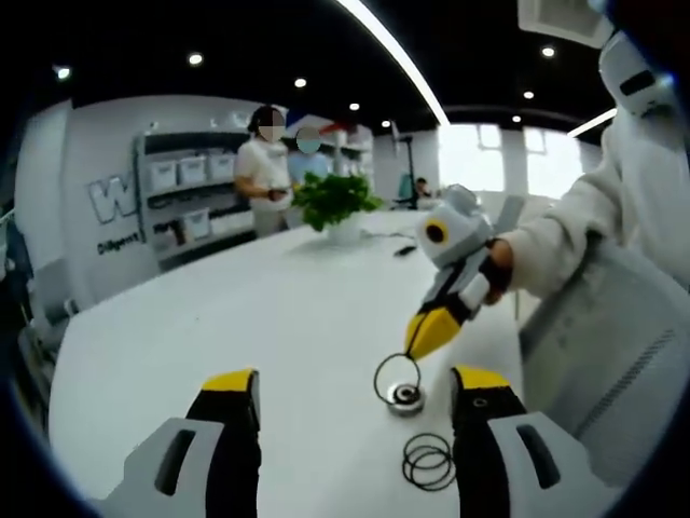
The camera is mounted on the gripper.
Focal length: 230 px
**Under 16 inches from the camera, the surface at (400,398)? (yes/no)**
yes

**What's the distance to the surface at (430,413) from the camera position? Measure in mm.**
about 197 millimeters

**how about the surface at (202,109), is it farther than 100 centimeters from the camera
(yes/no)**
yes

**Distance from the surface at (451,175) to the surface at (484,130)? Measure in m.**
about 1.436 meters

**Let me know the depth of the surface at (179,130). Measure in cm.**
about 134.5 centimeters

